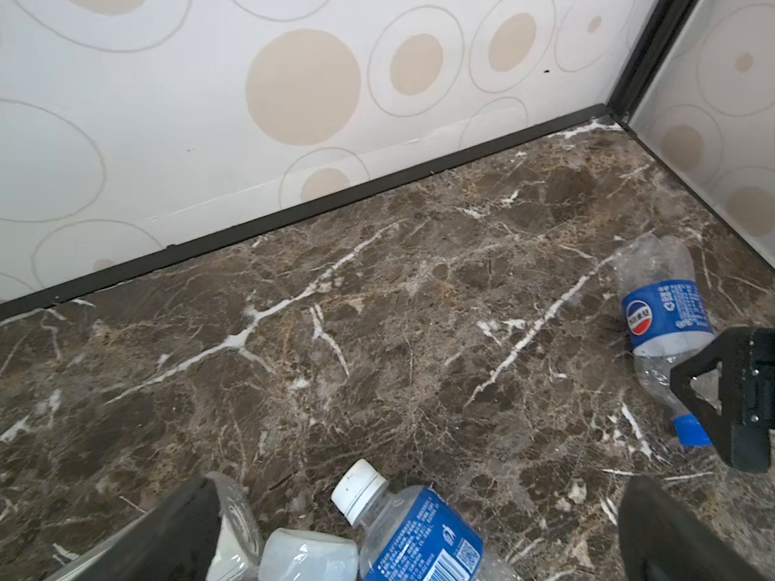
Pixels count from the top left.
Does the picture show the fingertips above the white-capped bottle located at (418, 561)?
Yes.
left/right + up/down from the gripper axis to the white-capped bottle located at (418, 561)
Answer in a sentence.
Along its own axes, the gripper should go toward the white-capped bottle located at (418, 561) by 2 mm right and 143 mm down.
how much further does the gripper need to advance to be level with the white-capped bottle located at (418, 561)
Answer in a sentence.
Depth-wise, along the approach, the white-capped bottle located at (418, 561) lies in front of the fingers by 67 mm.
